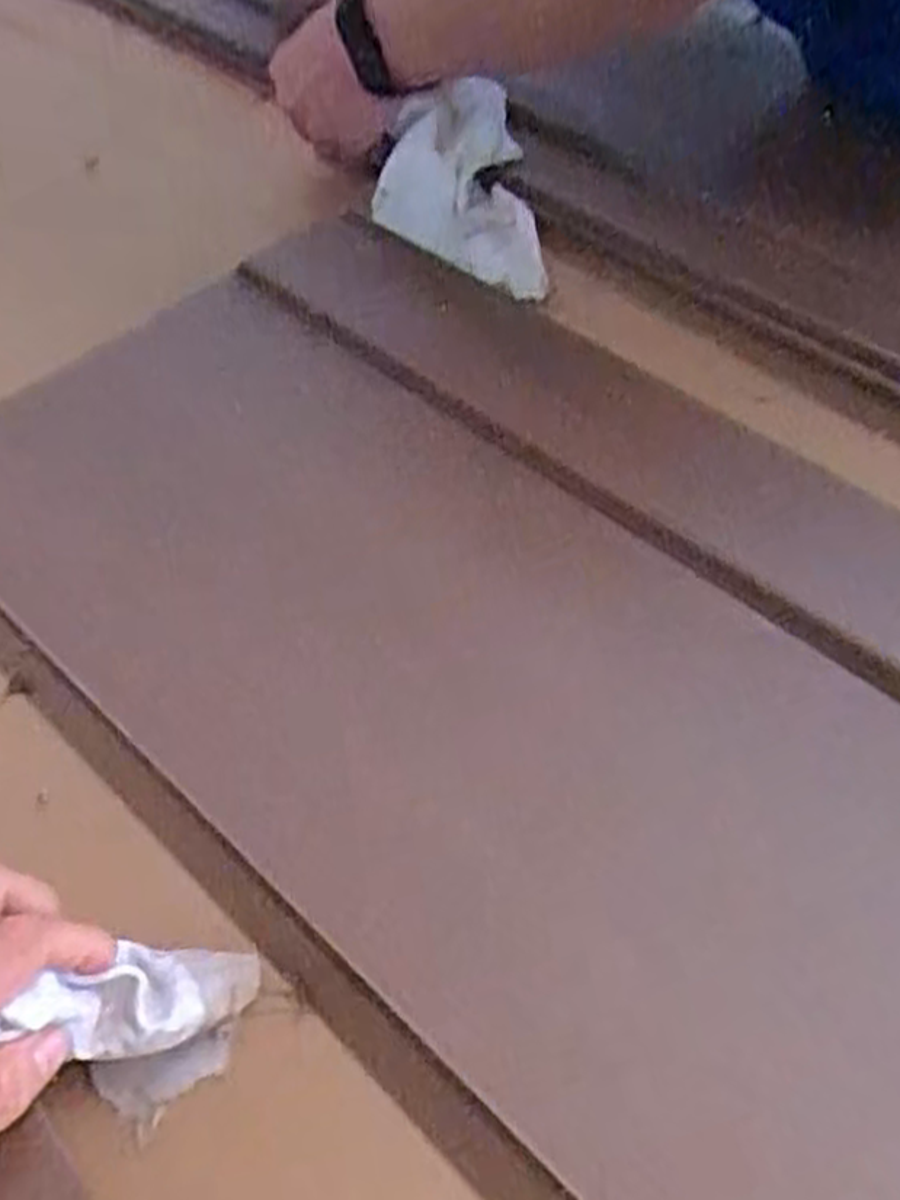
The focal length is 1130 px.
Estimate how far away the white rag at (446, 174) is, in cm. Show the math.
Edges: (484, 77), (485, 285)
Actual span ≈ 13.9 cm
Span in the image = √((485 - 484)² + (285 - 77)²) = 208 px
Depth = focal length × actual span / span in the image = 1130 × 13.9 / 208 = 75.5 cm
